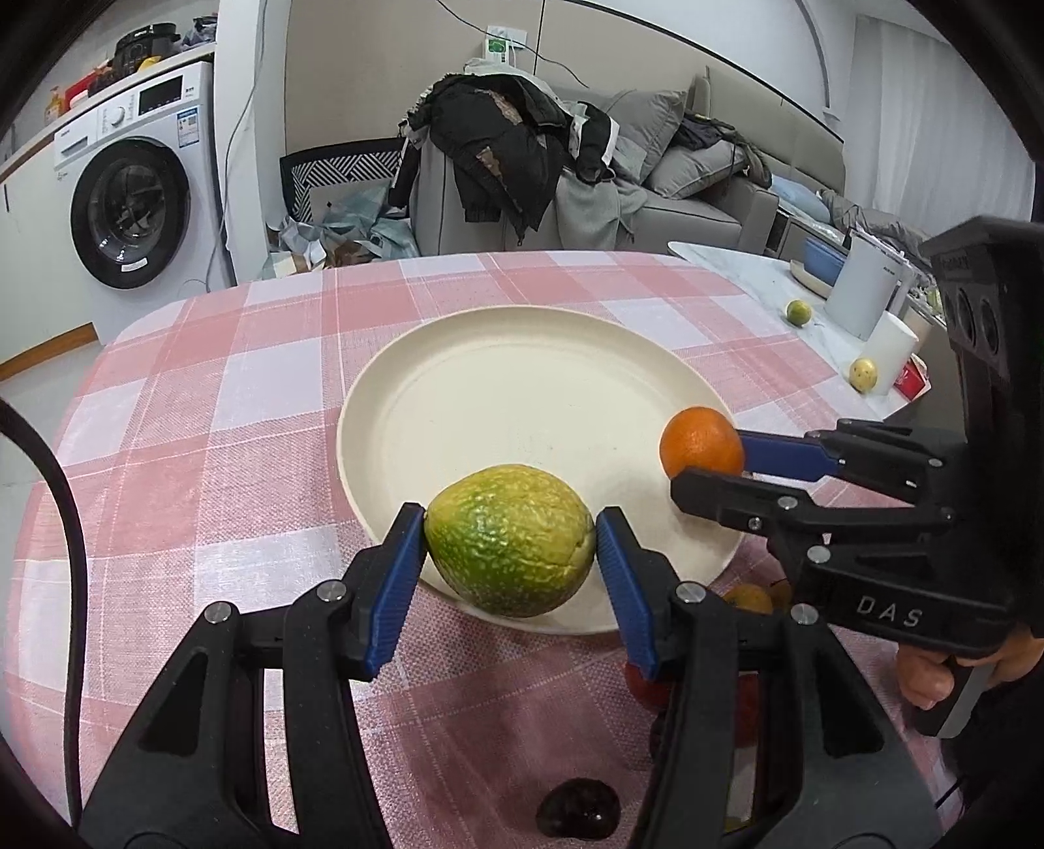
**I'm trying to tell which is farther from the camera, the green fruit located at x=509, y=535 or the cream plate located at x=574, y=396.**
My answer is the cream plate.

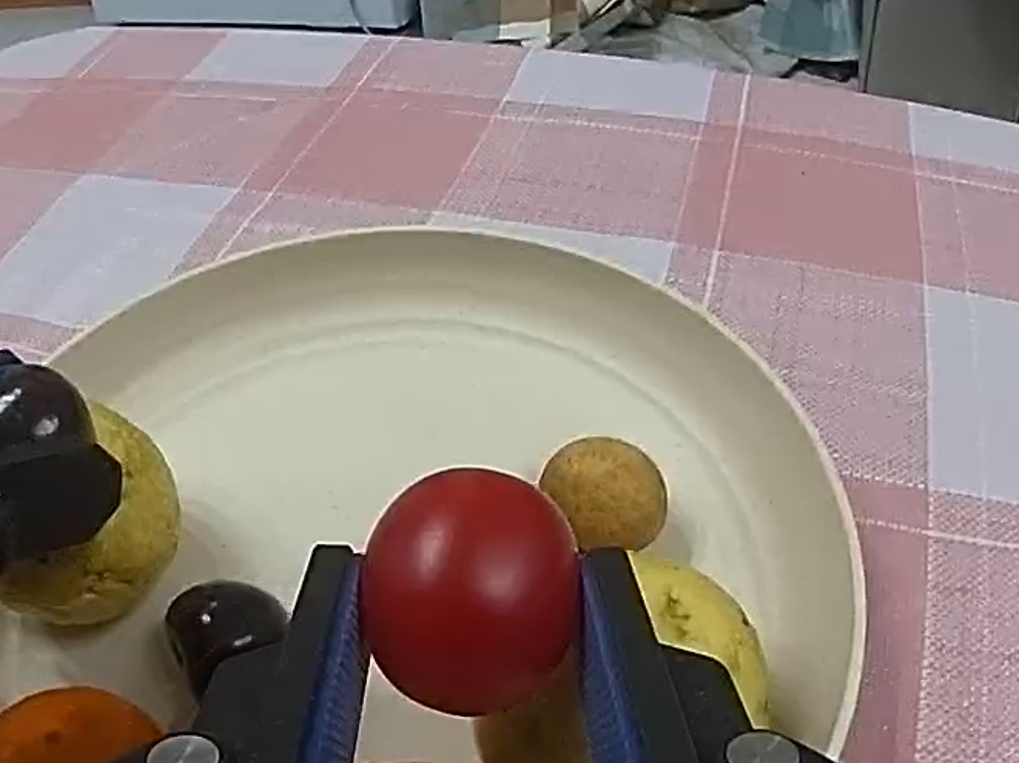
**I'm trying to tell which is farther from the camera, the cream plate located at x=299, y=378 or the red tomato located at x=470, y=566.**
My answer is the cream plate.

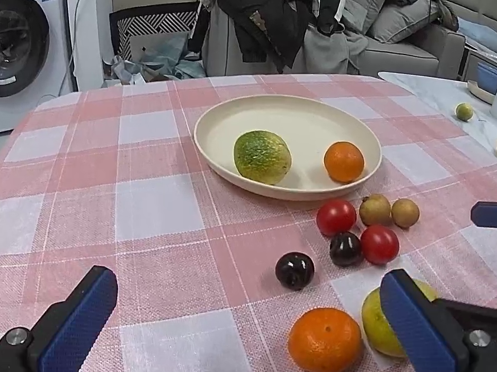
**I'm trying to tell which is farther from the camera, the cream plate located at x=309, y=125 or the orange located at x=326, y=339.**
My answer is the cream plate.

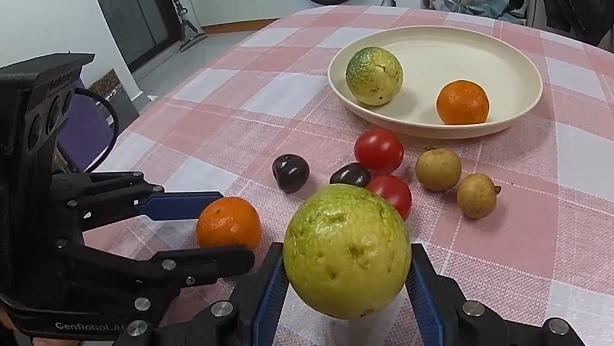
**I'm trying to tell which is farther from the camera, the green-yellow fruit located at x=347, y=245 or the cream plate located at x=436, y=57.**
My answer is the cream plate.

